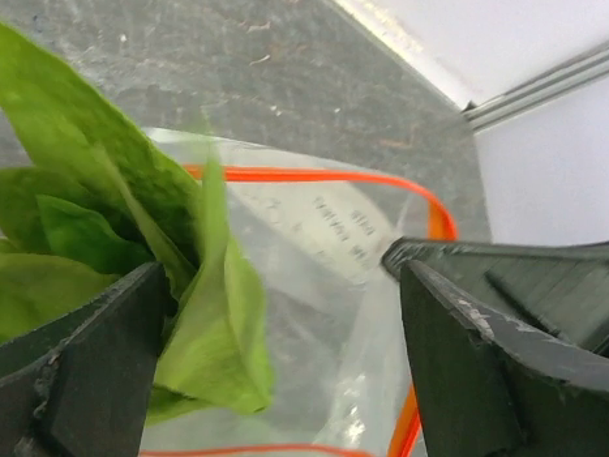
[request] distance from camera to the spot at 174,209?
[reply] 16.2 centimetres.
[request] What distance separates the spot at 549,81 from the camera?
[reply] Around 84.1 centimetres.
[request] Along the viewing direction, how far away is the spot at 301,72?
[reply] Roughly 55.9 centimetres from the viewpoint.
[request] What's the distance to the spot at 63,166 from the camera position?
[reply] About 16.9 centimetres.
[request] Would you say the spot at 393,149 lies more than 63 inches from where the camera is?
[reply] No
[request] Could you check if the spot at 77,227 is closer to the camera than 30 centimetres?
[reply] Yes
